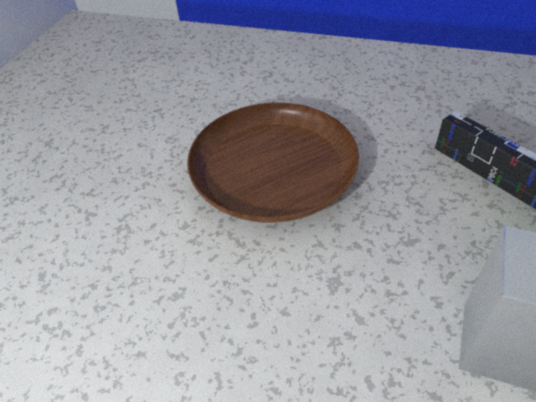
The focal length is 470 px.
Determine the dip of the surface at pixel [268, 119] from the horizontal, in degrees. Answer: 37 deg.
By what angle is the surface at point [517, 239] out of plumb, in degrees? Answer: 90 deg.
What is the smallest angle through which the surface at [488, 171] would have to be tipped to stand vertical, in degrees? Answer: 0 deg.
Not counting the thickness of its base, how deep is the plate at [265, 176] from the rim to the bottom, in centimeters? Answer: 1.5 cm.
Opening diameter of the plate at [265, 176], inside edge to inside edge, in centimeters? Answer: 13.6 cm.
